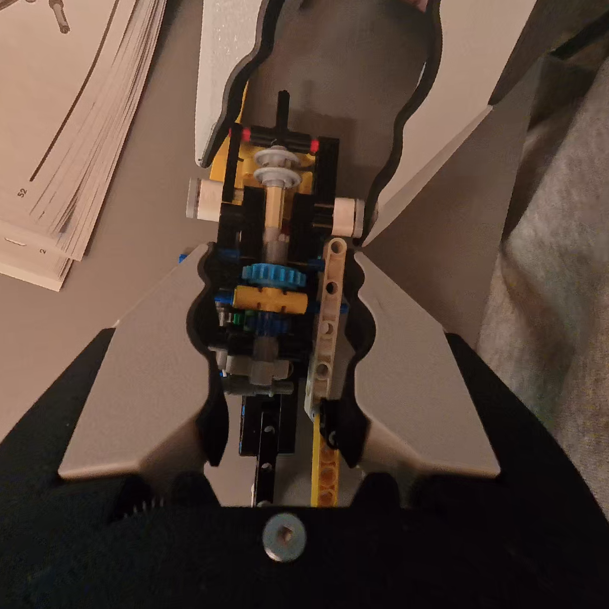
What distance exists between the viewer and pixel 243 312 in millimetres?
129

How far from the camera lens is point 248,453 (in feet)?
0.500

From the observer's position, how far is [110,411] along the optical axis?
7.1 cm

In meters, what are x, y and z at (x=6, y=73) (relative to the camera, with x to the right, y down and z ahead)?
(-0.126, -0.096, 0.142)

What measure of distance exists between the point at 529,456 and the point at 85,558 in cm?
7.2

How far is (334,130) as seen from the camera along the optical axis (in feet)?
0.586

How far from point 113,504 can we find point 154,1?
0.187 metres

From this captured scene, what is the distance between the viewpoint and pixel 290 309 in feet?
0.407

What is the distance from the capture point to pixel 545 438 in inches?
2.79

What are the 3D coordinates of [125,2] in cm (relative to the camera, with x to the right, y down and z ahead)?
(-7.6, -12.6, 14.3)

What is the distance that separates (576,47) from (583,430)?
32.15 inches

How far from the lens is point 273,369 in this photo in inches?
5.20

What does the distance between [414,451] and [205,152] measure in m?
0.123

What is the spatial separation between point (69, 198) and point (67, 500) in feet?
0.453

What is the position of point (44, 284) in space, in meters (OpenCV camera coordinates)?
(-0.115, -0.009, 0.153)

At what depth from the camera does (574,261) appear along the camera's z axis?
18.5cm

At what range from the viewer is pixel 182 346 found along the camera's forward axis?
86 millimetres
